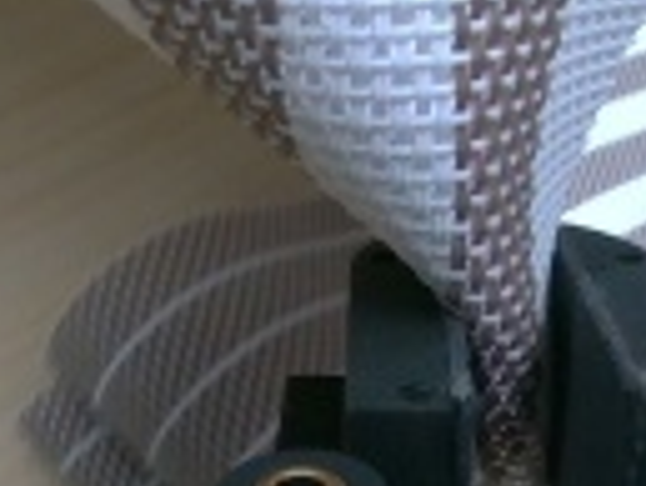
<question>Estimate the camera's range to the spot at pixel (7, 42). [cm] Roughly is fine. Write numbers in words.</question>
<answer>Twenty-five centimetres</answer>
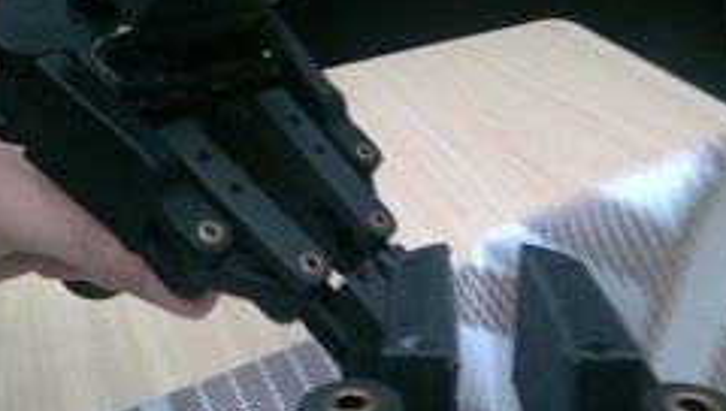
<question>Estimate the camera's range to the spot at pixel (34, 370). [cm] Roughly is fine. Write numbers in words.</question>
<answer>Thirty-two centimetres</answer>
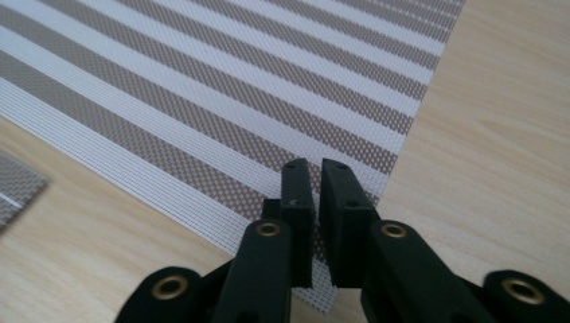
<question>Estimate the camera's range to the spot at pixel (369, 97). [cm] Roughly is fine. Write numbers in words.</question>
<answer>Fifteen centimetres</answer>
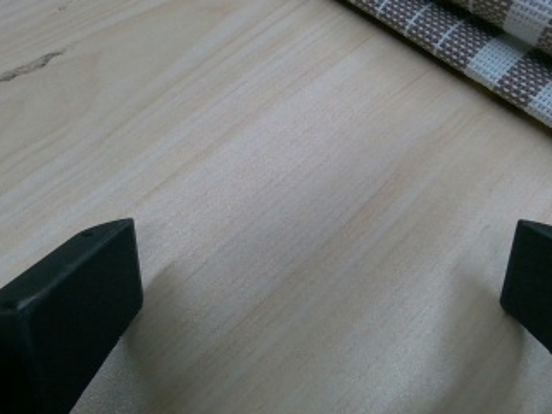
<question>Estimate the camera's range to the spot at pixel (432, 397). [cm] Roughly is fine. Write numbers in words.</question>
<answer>Nine centimetres</answer>
